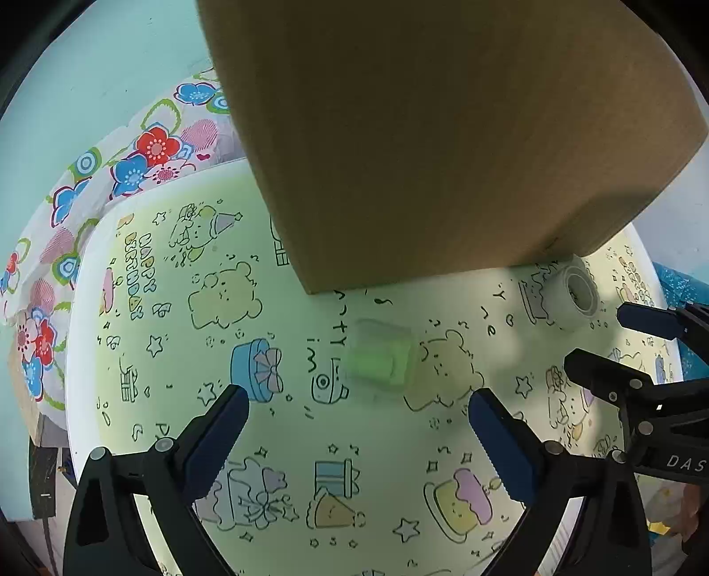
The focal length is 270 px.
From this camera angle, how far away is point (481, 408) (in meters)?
0.096

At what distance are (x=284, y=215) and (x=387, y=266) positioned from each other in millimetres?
61

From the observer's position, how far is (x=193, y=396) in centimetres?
12.5

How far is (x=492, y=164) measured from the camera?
0.068 metres

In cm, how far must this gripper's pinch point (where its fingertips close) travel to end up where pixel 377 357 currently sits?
1.5

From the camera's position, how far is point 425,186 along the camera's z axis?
0.252 ft

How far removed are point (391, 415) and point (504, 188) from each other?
0.112m

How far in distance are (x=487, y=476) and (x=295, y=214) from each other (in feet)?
0.509

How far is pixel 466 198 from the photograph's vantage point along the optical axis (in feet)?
0.277

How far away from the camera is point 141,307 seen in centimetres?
14.0

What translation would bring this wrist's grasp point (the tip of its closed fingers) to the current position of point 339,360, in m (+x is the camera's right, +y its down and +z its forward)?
(-0.009, -0.008, 0.005)

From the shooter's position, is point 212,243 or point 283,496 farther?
point 212,243

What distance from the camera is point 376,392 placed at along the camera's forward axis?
5.14 inches

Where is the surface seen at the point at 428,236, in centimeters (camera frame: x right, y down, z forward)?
(2.9, -2.9, 10.7)

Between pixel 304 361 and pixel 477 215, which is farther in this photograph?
pixel 304 361

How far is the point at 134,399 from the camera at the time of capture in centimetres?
12.0

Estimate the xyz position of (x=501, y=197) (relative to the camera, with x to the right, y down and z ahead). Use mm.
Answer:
(53, -40, 85)

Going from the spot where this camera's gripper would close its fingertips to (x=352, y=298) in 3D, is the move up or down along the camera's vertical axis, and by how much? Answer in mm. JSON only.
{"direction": "up", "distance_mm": 39}

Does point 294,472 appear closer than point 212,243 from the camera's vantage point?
Yes

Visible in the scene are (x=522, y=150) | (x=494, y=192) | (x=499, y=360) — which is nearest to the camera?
(x=522, y=150)

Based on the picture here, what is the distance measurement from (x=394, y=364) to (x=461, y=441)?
0.182 ft

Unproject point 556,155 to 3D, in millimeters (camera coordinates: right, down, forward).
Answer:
(66, -51, 62)

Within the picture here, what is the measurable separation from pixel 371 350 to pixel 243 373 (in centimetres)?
6.9

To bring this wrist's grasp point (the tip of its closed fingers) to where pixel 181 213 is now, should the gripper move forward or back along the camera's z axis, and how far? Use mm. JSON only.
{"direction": "forward", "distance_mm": 35}

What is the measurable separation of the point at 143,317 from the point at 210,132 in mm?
247

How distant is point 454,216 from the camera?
0.094m

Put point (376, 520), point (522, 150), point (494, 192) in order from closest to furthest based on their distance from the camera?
1. point (522, 150)
2. point (494, 192)
3. point (376, 520)
